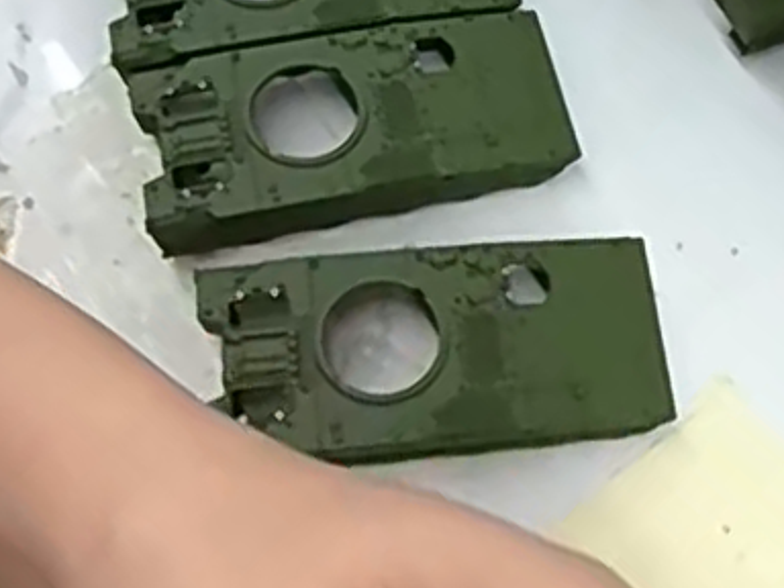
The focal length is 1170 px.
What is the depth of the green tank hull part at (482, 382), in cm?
27.1
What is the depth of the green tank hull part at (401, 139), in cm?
29.5
